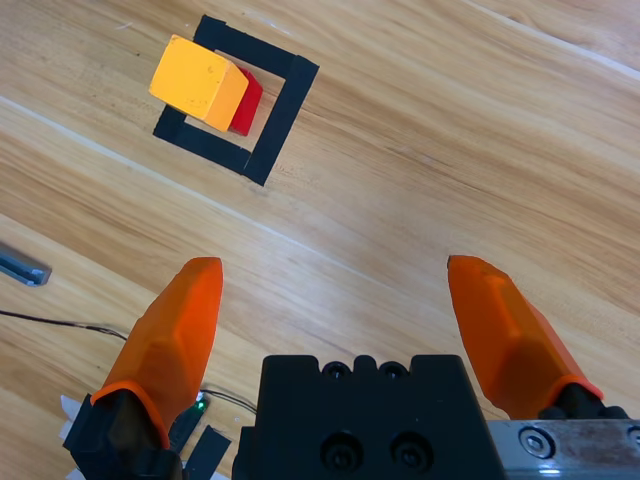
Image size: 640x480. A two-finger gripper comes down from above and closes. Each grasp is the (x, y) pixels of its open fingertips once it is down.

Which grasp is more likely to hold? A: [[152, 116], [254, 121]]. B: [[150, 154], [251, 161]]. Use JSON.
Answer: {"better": "A", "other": "misses"}

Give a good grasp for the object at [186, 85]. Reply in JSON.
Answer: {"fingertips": [[204, 38], [213, 149]]}

